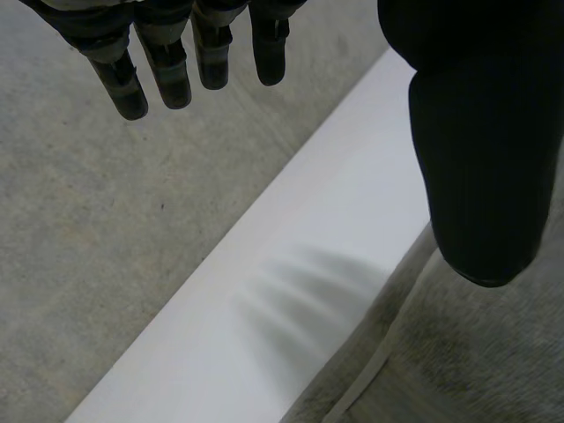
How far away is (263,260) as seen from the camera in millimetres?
383

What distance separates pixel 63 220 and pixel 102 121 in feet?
0.462

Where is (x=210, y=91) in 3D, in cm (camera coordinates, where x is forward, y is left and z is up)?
(52.0, 11.0, 18.6)

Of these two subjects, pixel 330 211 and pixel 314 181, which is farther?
pixel 314 181

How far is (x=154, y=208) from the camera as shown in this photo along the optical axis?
0.496 meters

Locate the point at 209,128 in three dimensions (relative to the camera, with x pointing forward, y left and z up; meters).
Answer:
(0.524, 0.112, 0.131)

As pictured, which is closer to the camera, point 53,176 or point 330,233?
point 330,233

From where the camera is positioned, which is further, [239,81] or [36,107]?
[239,81]

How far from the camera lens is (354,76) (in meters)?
0.637

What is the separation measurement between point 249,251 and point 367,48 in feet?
1.522

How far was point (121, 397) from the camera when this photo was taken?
39.3 cm

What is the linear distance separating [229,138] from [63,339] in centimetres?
36.3

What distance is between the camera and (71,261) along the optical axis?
45.5 centimetres

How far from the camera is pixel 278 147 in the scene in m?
0.579

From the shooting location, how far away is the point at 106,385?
1.478 feet

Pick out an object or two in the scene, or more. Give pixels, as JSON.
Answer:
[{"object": "towel", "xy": [476, 361]}]

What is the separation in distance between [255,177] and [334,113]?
180 mm

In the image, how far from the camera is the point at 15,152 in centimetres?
41.9
